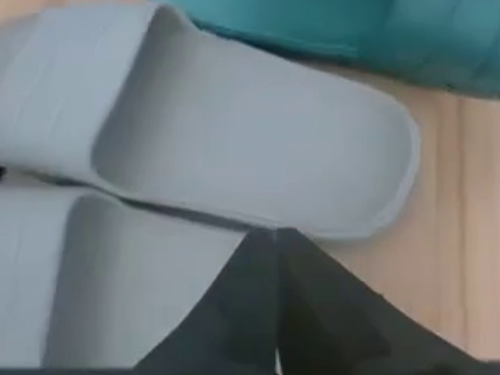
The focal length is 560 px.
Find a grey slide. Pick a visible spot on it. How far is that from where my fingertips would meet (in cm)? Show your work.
Where the fingertips would meet: pixel (277, 248), depth ~ 10.9 cm
Grey slide: pixel (99, 96), depth ~ 24.5 cm
Ahead = object depth - fingertip depth = 24.5 - 10.9 = 13.6 cm
Right of the fingertips ~ -6.5 cm
Down from the fingertips ~ -4.4 cm
Distance = sqrt(ahead**2 + right**2 + down**2) = sqrt(13.6**2 + (-6.5)**2 + (-4.4)**2) = 15.7 cm
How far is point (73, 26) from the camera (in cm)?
26.9
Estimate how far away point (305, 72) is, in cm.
26.9
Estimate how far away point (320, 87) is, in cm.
26.4
